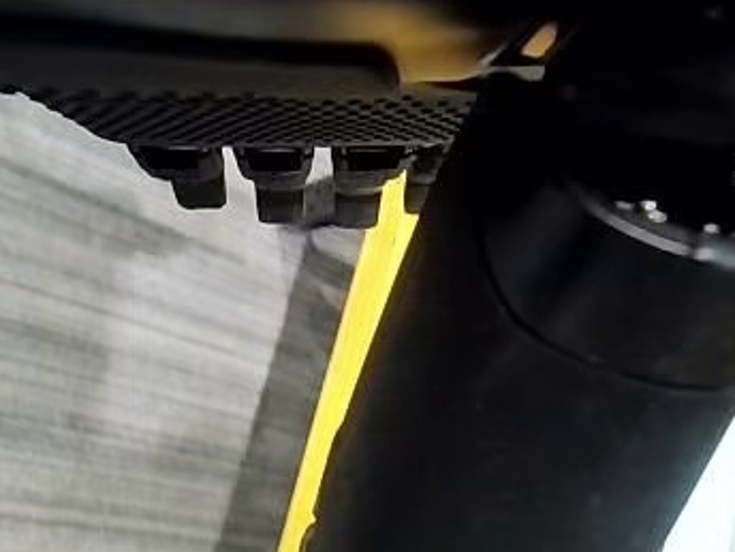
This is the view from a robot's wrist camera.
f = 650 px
What is the depth value of the spot at pixel <92, 234>? 56.5 centimetres
The spot at pixel <563, 518> closer than the spot at pixel <107, 527>? Write 1 for yes and 0 for no. 1
Taking depth into account, what's the distance between the spot at pixel <107, 527> and the spot at pixel <451, 488>? 59.8 centimetres
Between the spot at pixel <92, 234> and the spot at pixel <671, 116>, how far is it? 57.4 centimetres
distance camera the spot at pixel <671, 116> 6.1 centimetres
So how far away from us is the spot at pixel <33, 219> in this picture? 53.9 centimetres
Using depth, how far is the spot at pixel <563, 518> from the spot at pixel <441, 324>? 2.4 centimetres
